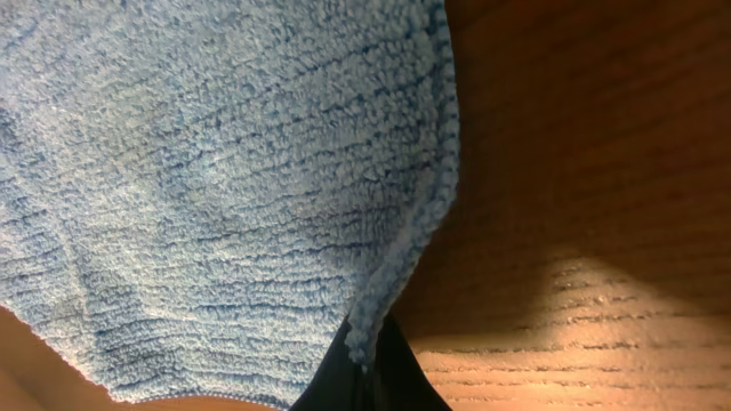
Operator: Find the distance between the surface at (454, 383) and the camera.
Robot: 9.2 cm
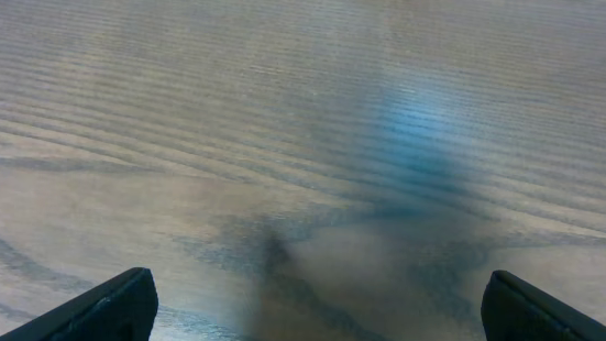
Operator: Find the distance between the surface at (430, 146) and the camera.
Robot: 20.6 cm
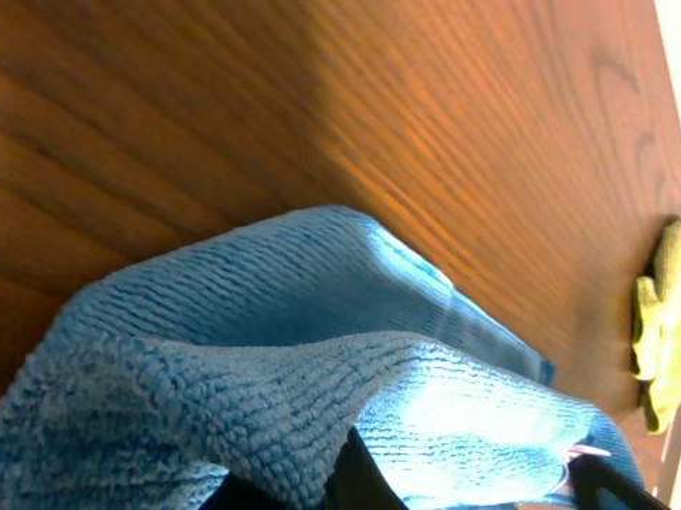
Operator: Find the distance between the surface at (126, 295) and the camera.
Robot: 9.5 cm
